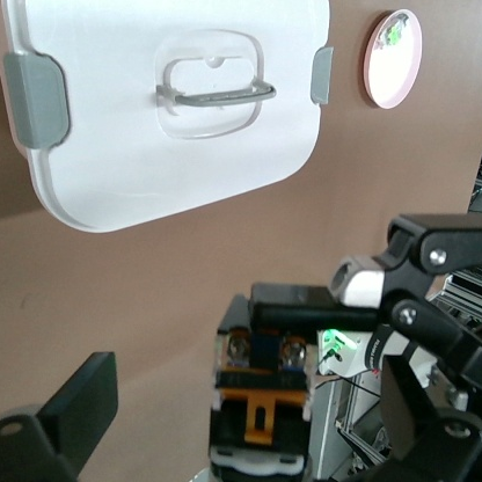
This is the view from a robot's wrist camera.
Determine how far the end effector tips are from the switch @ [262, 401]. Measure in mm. about 10 mm
